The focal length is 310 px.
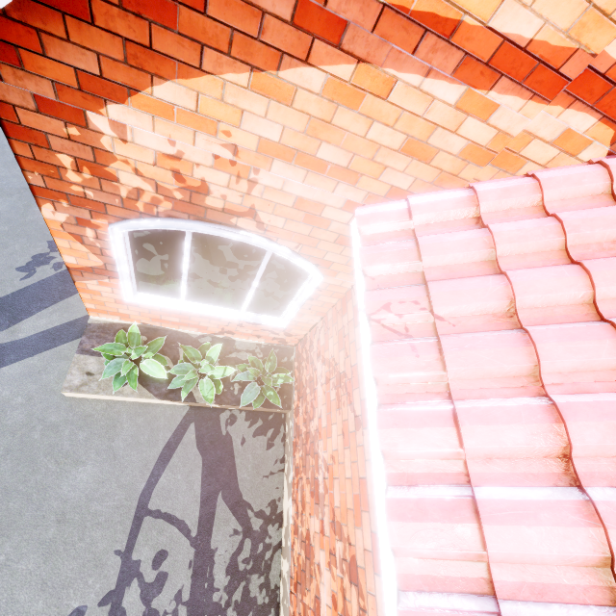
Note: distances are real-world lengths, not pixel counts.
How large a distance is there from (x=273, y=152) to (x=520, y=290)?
5.65 feet

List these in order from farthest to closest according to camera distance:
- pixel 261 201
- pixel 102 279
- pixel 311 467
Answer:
pixel 311 467 > pixel 102 279 > pixel 261 201

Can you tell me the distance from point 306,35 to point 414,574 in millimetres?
2541

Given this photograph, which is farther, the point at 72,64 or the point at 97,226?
the point at 97,226

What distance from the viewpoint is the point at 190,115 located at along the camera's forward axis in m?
1.84

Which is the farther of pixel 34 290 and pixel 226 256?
pixel 34 290

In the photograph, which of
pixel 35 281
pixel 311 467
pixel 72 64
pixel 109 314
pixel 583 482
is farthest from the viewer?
pixel 35 281

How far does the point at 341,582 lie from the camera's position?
2643 mm

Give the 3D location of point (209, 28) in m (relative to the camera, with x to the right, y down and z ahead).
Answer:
(-0.48, -1.35, 1.49)

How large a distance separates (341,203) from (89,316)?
3.70 metres

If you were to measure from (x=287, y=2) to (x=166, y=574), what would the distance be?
16.7 feet

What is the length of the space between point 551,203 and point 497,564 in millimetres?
2045

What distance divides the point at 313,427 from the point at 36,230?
503 centimetres

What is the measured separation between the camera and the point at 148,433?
13.2ft

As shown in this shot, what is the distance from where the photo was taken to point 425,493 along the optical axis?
1.43m

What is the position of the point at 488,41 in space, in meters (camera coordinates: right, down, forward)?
(0.90, -1.32, 1.53)

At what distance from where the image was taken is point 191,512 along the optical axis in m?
3.82

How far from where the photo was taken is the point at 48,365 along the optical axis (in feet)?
13.0

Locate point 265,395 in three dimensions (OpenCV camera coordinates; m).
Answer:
(-0.61, 1.24, 4.39)

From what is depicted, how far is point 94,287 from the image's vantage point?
3482 mm

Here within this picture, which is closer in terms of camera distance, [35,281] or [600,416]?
[600,416]

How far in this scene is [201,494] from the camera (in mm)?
3945

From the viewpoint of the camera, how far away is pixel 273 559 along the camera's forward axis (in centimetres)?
392
